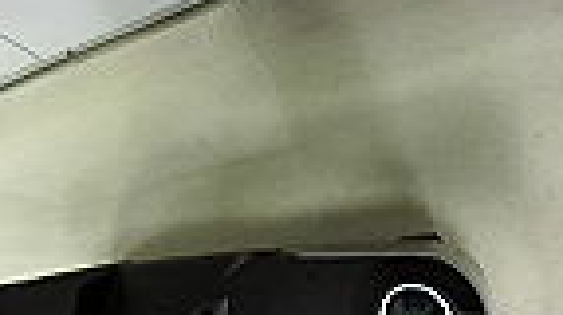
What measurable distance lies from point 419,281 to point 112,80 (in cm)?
87.7

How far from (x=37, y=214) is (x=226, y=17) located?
0.655 metres

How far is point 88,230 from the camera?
801 mm

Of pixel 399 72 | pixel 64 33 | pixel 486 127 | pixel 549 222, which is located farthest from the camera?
pixel 64 33

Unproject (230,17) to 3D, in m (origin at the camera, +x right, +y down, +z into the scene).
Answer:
(-0.117, -0.322, 0.829)

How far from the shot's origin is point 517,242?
19.87 inches

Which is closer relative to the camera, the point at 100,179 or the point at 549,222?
the point at 549,222

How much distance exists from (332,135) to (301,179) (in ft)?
0.327

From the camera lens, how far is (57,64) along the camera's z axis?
1.002 meters

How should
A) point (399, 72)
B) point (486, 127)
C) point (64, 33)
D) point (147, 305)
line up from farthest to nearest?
point (64, 33), point (399, 72), point (486, 127), point (147, 305)

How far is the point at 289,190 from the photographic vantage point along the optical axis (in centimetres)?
65.6

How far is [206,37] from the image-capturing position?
2.750ft

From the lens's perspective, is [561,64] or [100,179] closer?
[561,64]

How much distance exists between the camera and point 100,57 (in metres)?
0.950

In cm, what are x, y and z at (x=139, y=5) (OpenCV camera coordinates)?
(-30.6, -32.8, 78.4)

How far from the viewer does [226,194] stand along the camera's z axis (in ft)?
2.302

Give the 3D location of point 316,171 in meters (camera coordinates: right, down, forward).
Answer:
(0.065, 0.025, 0.650)

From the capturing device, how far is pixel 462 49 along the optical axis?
24.59 inches

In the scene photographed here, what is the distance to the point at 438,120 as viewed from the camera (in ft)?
1.972

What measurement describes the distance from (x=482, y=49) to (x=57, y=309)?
0.736 meters

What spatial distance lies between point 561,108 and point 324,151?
377 millimetres

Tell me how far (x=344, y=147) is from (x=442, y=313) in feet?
1.337

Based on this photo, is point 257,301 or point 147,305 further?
point 147,305
